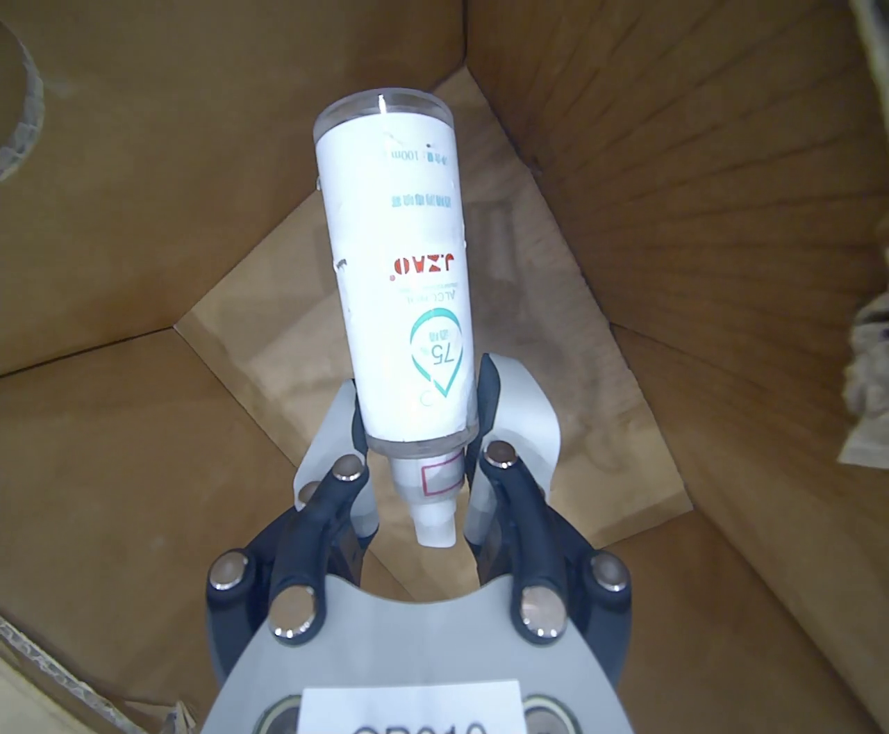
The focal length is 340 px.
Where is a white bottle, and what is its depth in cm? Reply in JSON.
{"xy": [384, 146], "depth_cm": 8.2}
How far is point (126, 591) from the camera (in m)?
0.133
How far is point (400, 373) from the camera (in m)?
0.100
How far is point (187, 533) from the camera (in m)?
0.164
